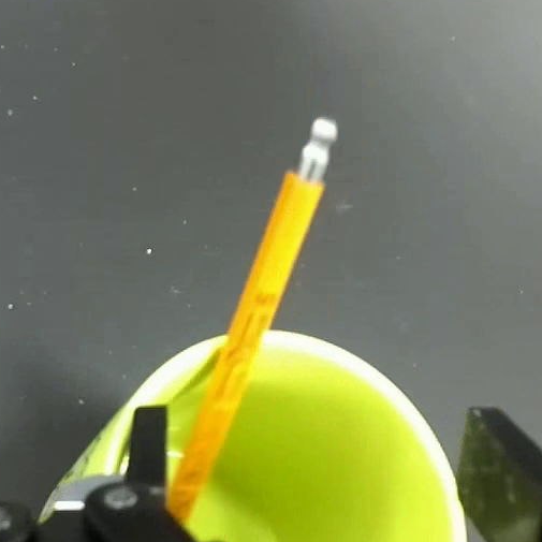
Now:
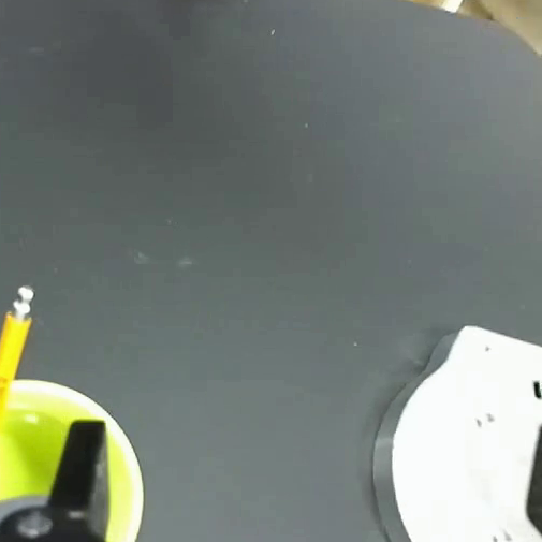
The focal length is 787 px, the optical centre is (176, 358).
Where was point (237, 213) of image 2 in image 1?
[394, 144]
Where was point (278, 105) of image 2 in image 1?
[417, 18]
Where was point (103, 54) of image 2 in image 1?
out of view
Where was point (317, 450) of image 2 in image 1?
out of view
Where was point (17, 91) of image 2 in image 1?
[106, 7]
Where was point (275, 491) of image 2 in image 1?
hidden
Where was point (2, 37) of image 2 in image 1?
out of view
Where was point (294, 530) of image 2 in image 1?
out of view
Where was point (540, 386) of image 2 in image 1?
out of view
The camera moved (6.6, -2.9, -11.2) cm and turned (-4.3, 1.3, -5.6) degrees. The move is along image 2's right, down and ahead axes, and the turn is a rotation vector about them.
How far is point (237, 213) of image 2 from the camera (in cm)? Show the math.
Match in image 1: (394, 144)
Lens distortion: small
Without the rotation = (394, 144) rotated by (4.3, -1.3, 5.6) degrees = (403, 103)
Parallax in x = 403 - 237 = 166 px
Pixels from centre = 403 - 176 = 227 px
Depth = (focal length × move right - pixels from centre × move ahead) / parallax = (787 × 6.6 - 227 × (-11.2)) / 166 = (5194.2 - (-2542.4)) / 166 = 7736.6 / 166 = 46.6 cm
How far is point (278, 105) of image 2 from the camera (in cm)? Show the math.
Match in image 1: (417, 18)
Lens distortion: small
Without the rotation = (417, 18) rotated by (4.3, -1.3, 5.6) degrees = (441, -26)
Parallax in x = 441 - 278 = 163 px
Pixels from centre = 441 - 176 = 265 px
Depth = (focal length × move right - pixels from centre × move ahead) / parallax = (787 × 6.6 - 265 × (-11.2)) / 163 = (5194.2 - (-2968)) / 163 = 8162.2 / 163 = 50.1 cm
